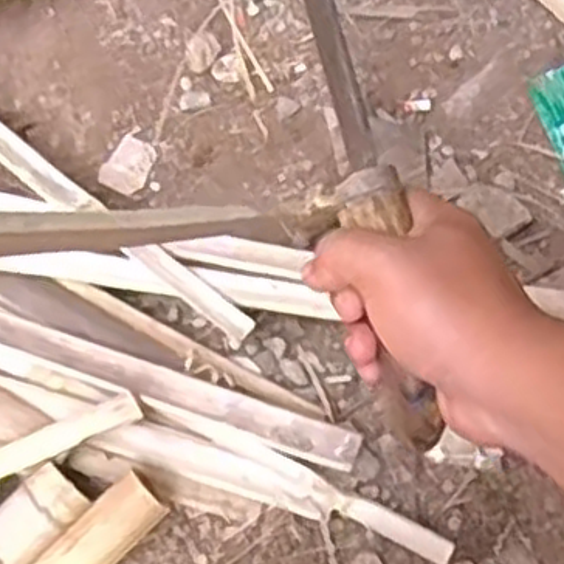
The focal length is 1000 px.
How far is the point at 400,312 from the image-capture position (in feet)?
1.322

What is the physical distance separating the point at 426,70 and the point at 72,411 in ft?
1.235

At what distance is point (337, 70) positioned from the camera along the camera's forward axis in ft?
1.542

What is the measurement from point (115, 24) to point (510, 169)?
14.08 inches

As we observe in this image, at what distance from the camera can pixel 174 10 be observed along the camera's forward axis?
2.798 ft

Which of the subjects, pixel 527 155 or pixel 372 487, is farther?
pixel 527 155

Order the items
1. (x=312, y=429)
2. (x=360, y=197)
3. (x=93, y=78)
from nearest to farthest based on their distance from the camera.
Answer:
(x=360, y=197)
(x=312, y=429)
(x=93, y=78)

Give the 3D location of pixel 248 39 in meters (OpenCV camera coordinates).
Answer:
(-0.028, -0.205, 0.837)

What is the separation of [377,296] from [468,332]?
4.4cm

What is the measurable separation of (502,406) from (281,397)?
0.330m

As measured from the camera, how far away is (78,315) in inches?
29.17

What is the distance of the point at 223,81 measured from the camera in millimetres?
825

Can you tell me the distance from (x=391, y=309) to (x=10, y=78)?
553 mm

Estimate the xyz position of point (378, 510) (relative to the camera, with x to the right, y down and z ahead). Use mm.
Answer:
(64, 148, 664)

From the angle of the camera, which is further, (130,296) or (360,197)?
(130,296)

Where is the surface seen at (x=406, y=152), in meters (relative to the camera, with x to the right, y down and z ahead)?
(0.097, -0.101, 0.771)

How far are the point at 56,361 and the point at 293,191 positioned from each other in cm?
21.6

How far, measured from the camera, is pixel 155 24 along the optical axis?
0.850 m

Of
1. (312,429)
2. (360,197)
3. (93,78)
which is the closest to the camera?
(360,197)

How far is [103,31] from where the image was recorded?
854mm

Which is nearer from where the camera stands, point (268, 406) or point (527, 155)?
point (268, 406)

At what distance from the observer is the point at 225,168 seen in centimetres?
80.3

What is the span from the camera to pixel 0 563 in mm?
674
